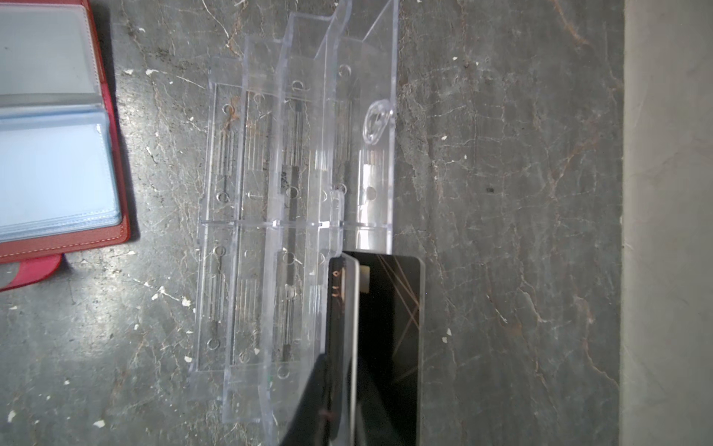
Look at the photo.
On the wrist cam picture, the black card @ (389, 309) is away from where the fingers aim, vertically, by 14mm up.
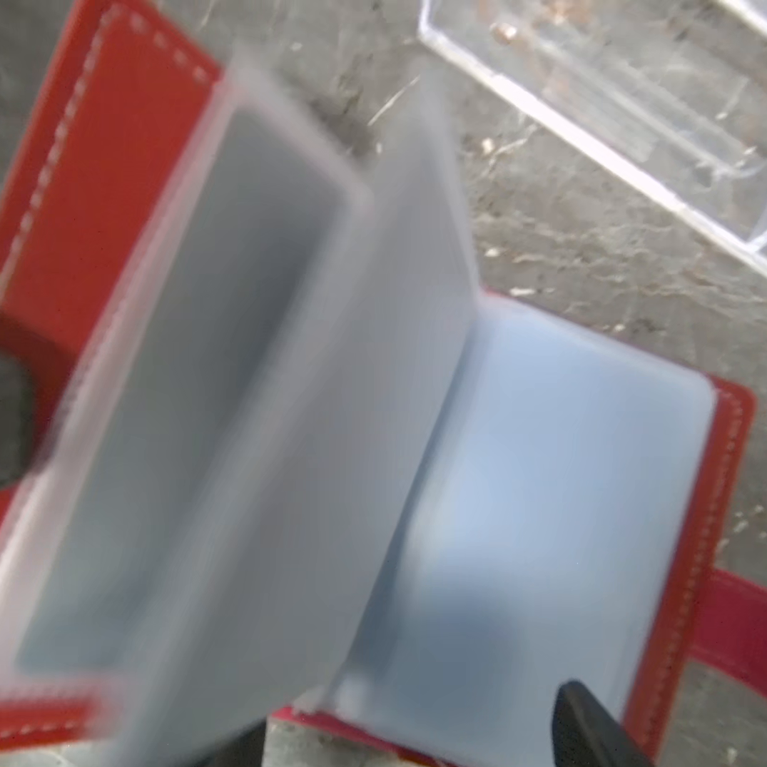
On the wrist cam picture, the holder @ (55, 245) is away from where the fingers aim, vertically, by 79mm up.
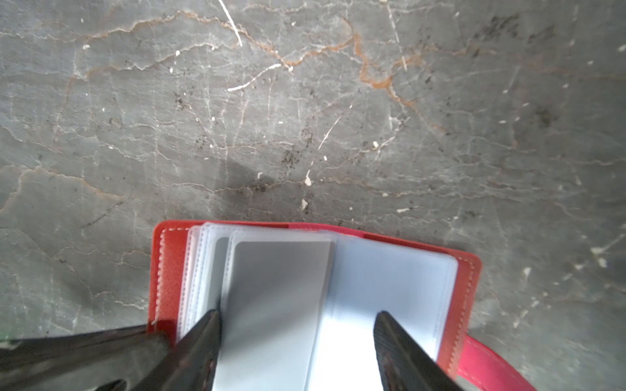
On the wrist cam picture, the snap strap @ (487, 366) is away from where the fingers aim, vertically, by 37mm down.
